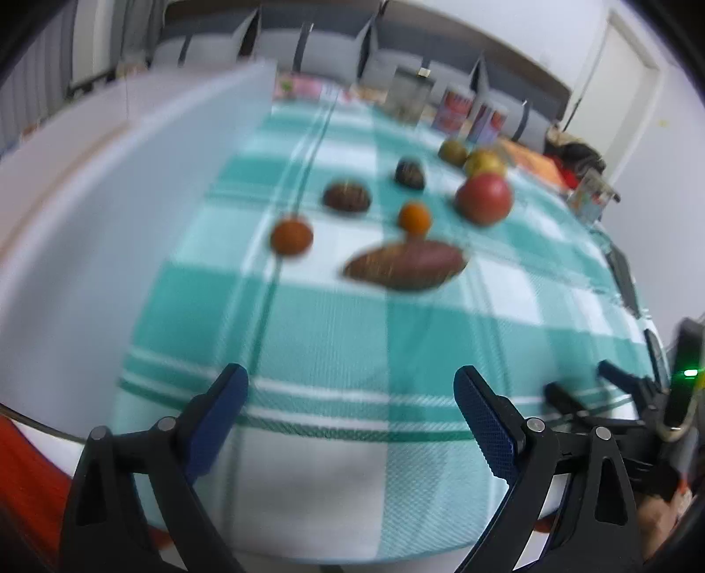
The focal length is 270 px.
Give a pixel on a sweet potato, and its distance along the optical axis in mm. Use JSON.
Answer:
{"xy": [404, 266], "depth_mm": 178}

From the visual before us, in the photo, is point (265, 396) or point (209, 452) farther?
point (265, 396)

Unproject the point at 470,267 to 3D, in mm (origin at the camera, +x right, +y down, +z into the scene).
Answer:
(114, -23, 236)

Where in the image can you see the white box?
[110, 185]

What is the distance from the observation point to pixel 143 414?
10.7cm

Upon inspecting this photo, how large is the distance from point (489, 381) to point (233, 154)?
1.093 feet

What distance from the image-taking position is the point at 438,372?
16.4cm

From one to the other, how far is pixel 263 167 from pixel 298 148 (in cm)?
6.8

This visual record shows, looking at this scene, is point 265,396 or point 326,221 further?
point 326,221

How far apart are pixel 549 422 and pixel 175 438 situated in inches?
9.34

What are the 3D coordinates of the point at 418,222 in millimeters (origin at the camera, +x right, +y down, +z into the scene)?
(60, -60, 227)

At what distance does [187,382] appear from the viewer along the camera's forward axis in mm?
126

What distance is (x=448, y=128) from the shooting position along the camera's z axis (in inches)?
18.98

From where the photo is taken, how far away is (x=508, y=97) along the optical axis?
3.209ft

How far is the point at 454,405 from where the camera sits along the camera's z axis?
152mm

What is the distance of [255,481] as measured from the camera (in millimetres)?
105

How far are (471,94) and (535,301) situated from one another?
1.540 feet

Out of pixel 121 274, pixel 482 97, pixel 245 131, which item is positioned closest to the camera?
pixel 121 274

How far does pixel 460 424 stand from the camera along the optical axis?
144 millimetres
